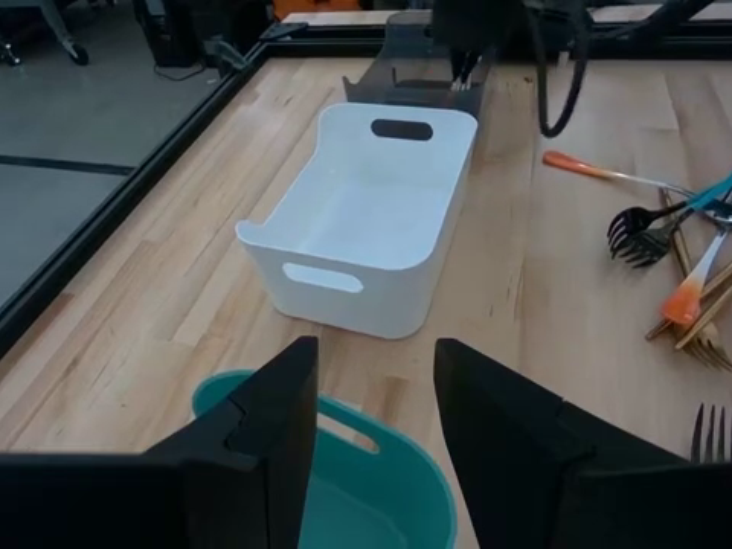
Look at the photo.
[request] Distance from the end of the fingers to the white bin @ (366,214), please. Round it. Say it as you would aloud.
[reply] fourteen inches
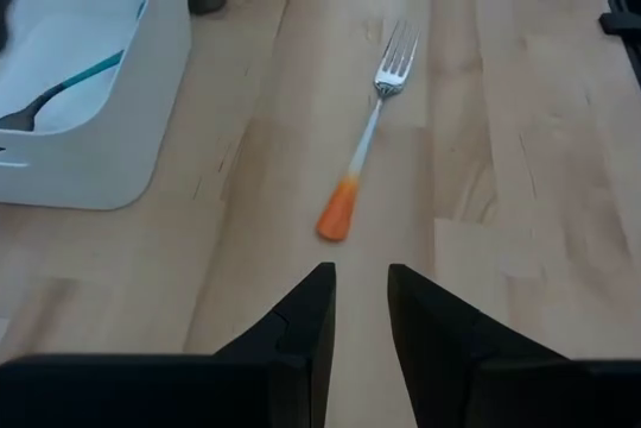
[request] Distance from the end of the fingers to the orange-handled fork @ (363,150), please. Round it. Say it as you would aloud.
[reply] seven inches
